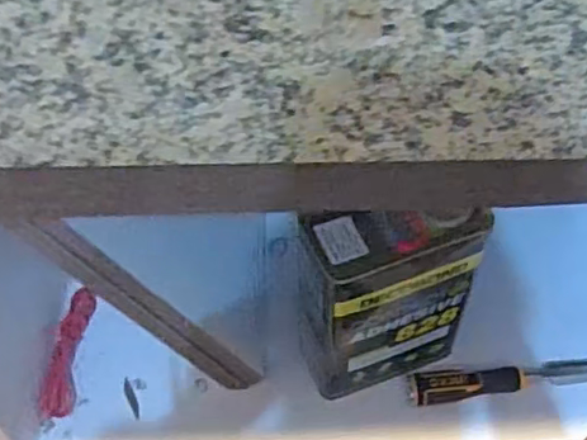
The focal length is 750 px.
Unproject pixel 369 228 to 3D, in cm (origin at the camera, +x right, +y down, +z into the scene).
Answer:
(7.1, 0.9, 66.5)

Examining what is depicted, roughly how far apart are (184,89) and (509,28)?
0.145 meters

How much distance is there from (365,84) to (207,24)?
0.074 meters

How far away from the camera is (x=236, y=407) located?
0.824 metres

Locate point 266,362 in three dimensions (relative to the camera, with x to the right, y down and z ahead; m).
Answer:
(-0.025, 0.159, 0.834)

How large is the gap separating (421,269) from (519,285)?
27.6 centimetres

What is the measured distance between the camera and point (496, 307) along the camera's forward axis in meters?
0.906

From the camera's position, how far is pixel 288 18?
32.2cm

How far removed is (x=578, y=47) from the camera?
33.0 centimetres

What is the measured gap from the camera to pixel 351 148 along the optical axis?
0.379 metres

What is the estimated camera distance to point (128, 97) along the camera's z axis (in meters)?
0.355

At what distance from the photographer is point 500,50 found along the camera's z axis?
1.093ft

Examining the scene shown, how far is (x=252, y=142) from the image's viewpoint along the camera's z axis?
378 millimetres

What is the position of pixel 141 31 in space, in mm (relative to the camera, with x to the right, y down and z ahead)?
(-60, -76, 329)

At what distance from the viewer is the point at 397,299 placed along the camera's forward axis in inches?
27.25
